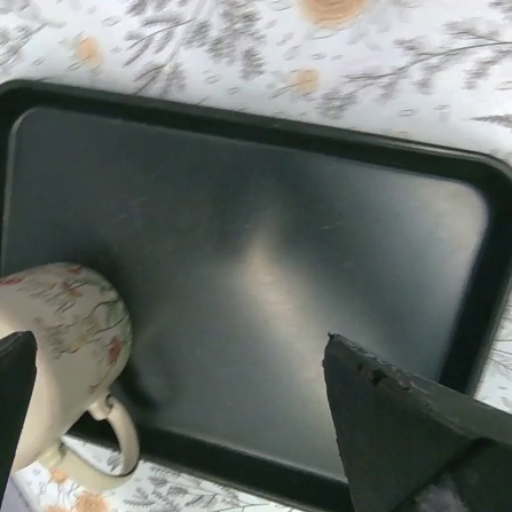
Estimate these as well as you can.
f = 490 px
[request] Where should a robot be, right or left of the mug, to push it away from the side edge of the picture it's nearest?
[A] left [B] right
[reply] [A]
[request] A puck slides from the mug horizontally toward the right border of the image. Will it go over the image's central vertical line?
[A] no [B] yes
[reply] [B]
